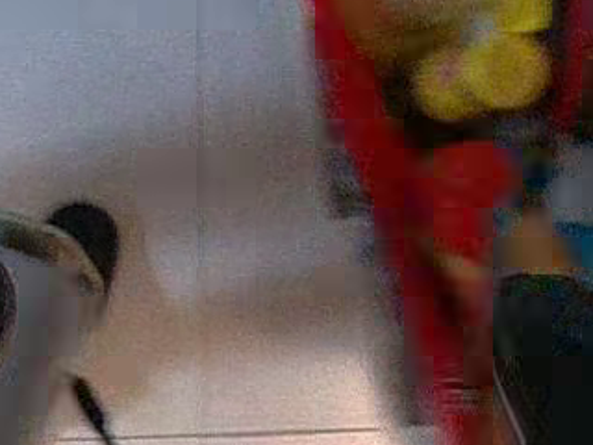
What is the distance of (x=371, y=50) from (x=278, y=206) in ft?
0.752

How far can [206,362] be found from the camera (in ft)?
2.065

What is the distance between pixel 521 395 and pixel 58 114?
0.547 meters

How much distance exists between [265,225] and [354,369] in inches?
5.96

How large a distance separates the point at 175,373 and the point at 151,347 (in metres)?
0.031

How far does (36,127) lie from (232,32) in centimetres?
17.5

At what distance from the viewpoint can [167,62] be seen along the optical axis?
23.46 inches

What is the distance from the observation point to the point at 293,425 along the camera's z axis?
0.648 meters

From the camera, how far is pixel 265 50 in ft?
1.995

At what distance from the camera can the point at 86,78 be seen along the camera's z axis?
587mm

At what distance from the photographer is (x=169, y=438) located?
2.010 feet

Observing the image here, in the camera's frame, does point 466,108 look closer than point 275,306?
Yes

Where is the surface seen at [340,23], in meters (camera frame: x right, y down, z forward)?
(0.022, -0.107, 0.413)

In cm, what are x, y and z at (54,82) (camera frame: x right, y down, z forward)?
(-19.4, -11.2, 58.3)

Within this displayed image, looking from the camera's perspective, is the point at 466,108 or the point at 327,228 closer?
the point at 466,108

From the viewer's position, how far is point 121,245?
0.598 m

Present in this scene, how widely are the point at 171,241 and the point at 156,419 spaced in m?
0.154

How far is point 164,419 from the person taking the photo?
0.628 metres

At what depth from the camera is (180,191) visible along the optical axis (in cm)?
60.6

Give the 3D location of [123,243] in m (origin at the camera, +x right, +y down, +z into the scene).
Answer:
(-0.141, 0.017, 0.599)
